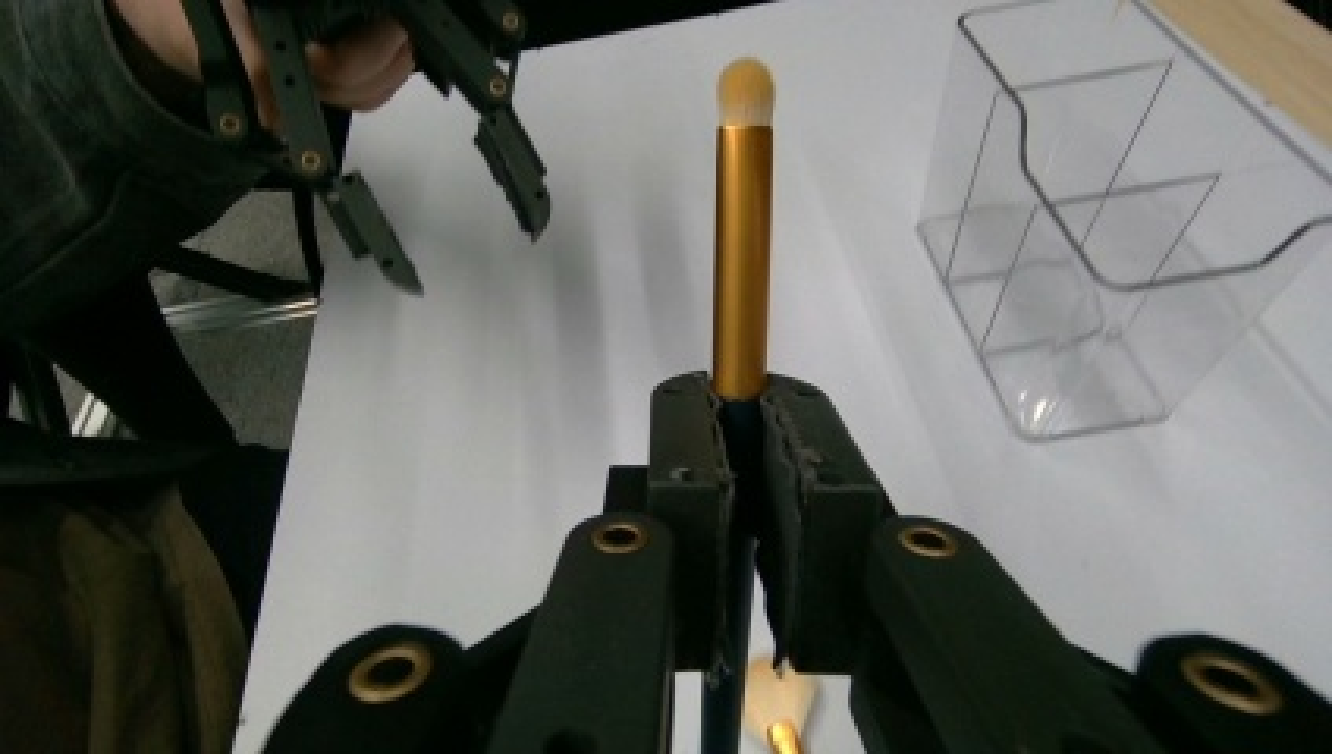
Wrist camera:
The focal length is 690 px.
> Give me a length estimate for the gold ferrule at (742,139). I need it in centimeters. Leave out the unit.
3.3
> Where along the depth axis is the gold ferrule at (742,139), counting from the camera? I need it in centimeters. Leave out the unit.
8.1
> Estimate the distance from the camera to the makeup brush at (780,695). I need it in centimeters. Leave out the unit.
21.1
